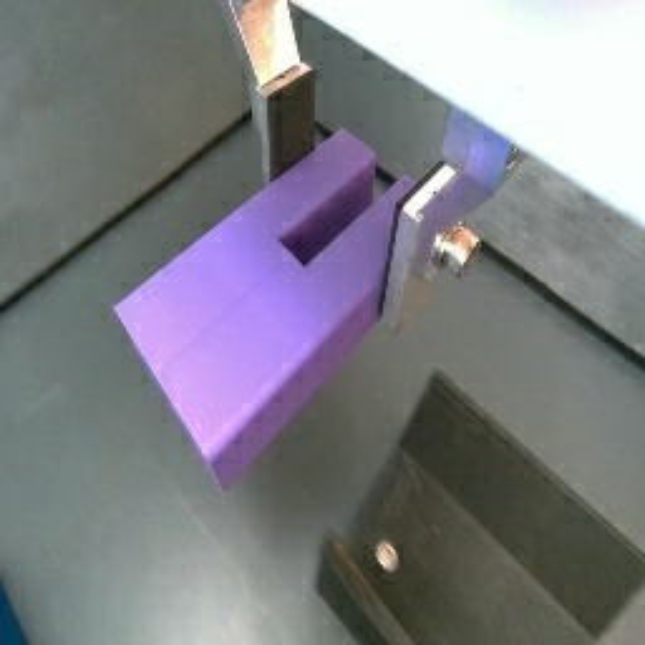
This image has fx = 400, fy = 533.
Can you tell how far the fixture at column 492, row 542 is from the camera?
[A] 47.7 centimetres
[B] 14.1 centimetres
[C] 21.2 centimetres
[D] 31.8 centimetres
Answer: C
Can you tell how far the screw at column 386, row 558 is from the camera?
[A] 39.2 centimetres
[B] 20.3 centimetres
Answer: B
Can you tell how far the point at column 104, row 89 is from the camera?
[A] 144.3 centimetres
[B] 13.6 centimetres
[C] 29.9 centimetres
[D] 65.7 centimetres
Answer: C
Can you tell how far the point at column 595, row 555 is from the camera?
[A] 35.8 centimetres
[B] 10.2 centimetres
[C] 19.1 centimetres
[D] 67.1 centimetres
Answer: C
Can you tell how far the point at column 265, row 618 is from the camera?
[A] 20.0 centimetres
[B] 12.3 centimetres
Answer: A
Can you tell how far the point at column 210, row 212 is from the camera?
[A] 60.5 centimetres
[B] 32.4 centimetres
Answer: B
